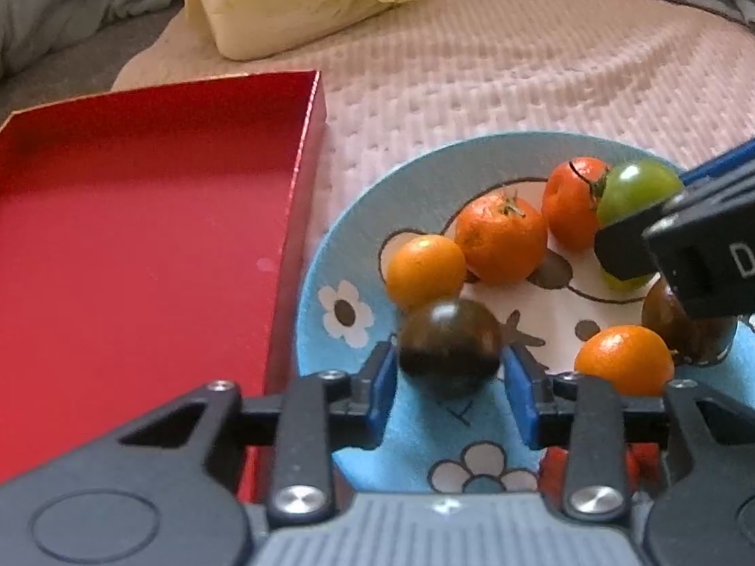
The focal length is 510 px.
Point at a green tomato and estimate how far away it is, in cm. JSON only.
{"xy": [635, 187], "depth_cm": 15.4}
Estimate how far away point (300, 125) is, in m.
0.281
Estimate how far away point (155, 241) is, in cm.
22.4
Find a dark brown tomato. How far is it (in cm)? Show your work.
Position in the image: (452, 347)
Edge pixels: (446, 299), (454, 395)
Apparent size = √((454 − 446)² + (395 − 299)²) = 96 px
Actual size ≈ 3.2 cm
Depth = focal length × actual size / apparent size = 510 × 3.2 / 96 = 17.0 cm
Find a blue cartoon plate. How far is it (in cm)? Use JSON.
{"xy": [332, 288], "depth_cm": 19.0}
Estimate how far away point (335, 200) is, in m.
0.247
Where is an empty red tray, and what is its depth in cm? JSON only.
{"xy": [99, 255], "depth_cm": 21.6}
